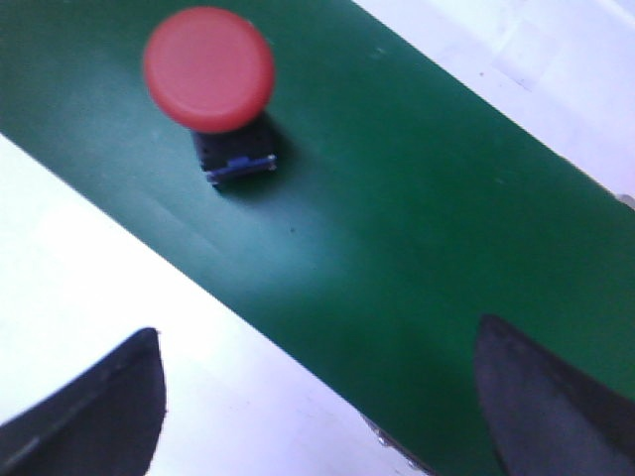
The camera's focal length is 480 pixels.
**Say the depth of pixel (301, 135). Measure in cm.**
The estimated depth of pixel (301, 135) from the camera is 22 centimetres.

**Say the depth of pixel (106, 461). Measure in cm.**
The estimated depth of pixel (106, 461) from the camera is 9 centimetres.

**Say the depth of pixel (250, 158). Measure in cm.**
The estimated depth of pixel (250, 158) from the camera is 19 centimetres.

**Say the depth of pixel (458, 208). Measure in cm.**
The estimated depth of pixel (458, 208) from the camera is 22 centimetres.

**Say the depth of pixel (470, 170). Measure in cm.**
The estimated depth of pixel (470, 170) from the camera is 22 centimetres.

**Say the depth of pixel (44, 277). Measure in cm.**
The estimated depth of pixel (44, 277) from the camera is 27 centimetres.

